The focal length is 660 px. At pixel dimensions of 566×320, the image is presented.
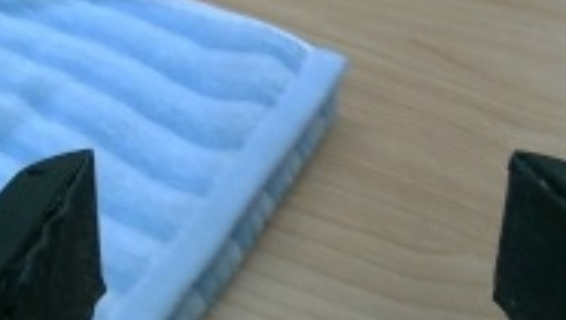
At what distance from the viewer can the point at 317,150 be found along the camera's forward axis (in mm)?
225

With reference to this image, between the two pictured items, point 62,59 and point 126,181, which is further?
point 62,59

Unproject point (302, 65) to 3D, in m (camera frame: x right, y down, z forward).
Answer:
(0.006, -0.031, 0.215)

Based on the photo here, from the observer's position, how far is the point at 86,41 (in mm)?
230

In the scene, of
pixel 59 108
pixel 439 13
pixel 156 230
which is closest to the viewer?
pixel 156 230

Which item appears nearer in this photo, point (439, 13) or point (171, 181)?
point (171, 181)

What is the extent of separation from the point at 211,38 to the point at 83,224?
14.8 cm

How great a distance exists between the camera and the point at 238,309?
0.18 m

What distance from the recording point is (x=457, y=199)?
8.46 inches

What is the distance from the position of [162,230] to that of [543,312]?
11.3cm

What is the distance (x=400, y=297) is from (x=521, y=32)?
0.457 feet

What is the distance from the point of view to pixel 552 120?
24.1 cm

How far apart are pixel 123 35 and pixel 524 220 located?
0.569 feet

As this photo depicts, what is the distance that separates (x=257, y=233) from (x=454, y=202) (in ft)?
0.21

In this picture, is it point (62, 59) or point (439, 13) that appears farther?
point (439, 13)

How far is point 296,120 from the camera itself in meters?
0.20

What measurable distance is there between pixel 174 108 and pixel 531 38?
15.1cm

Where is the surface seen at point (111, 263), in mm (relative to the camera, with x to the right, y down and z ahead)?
(-46, 28, 175)

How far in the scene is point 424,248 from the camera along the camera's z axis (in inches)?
7.94

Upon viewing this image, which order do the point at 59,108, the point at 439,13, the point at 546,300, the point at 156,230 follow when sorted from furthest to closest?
the point at 439,13 → the point at 59,108 → the point at 156,230 → the point at 546,300

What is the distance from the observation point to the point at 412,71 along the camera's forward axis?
0.26 metres

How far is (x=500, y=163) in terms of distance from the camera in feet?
0.74

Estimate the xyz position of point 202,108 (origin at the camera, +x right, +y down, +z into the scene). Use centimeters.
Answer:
(-2.6, -1.7, 21.3)
